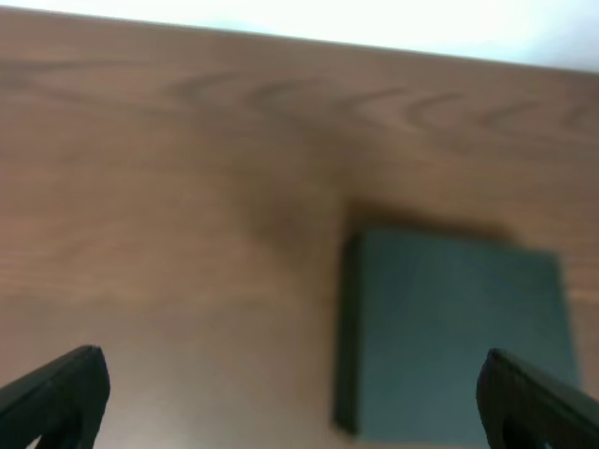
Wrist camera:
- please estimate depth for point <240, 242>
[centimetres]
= 43.6
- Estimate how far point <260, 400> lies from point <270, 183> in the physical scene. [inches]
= 9.1
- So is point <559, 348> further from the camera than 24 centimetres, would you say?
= yes
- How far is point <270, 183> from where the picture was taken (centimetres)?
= 46.6
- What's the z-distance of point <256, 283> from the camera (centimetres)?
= 42.5
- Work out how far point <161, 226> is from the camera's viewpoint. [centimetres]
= 42.7
